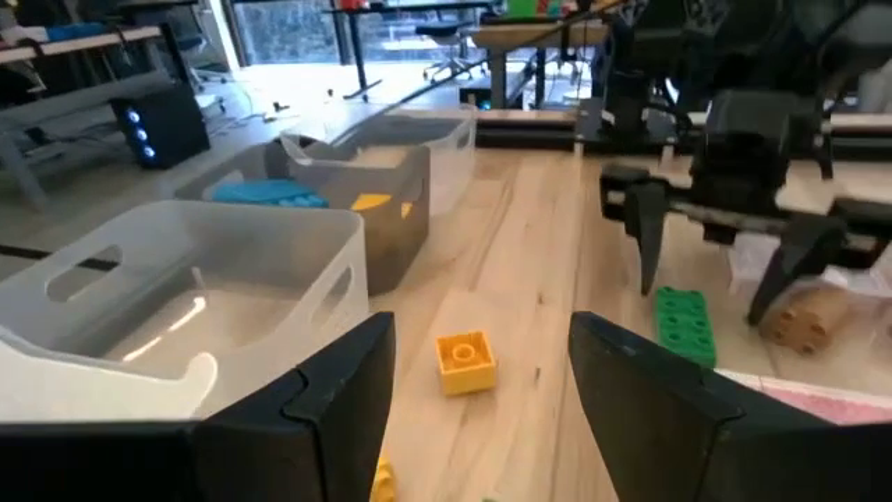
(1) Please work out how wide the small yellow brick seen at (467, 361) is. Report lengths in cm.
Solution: Looks like 3.4 cm.
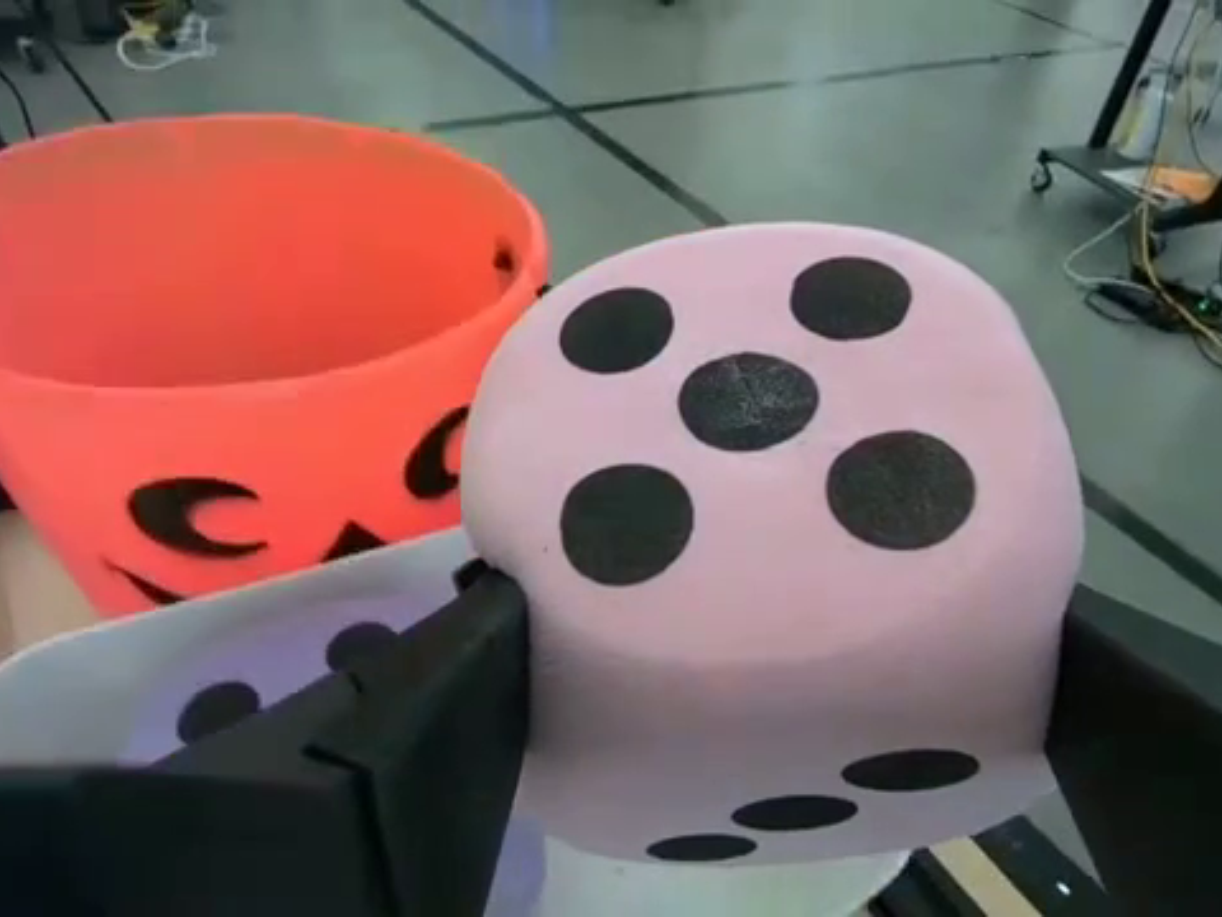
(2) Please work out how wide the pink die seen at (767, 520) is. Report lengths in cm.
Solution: Looks like 6.6 cm.
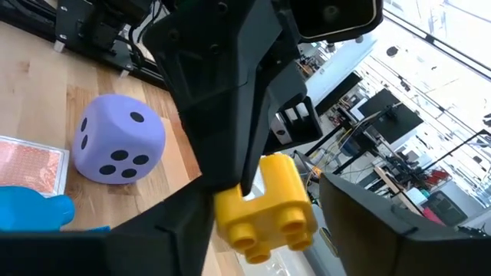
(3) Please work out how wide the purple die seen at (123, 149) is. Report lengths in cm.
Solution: Looks like 10.3 cm.
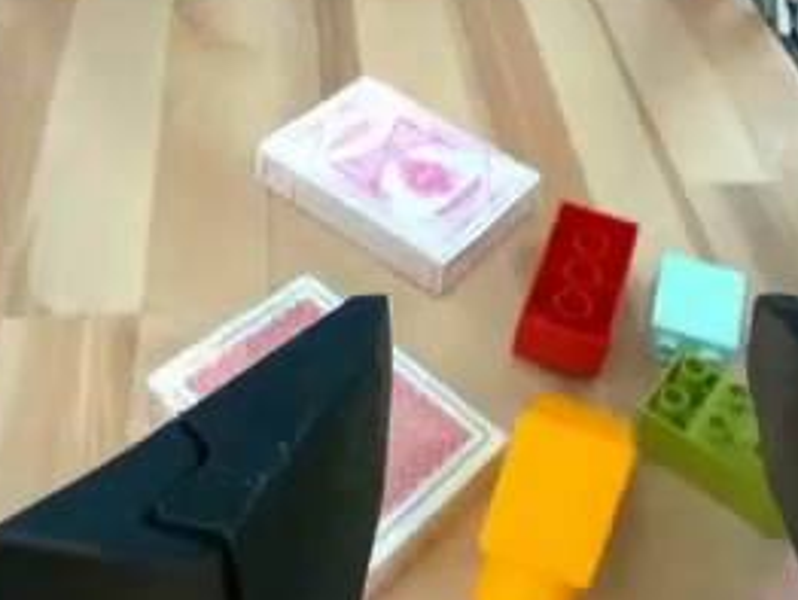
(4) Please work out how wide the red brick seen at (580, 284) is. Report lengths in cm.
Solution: Looks like 3.2 cm.
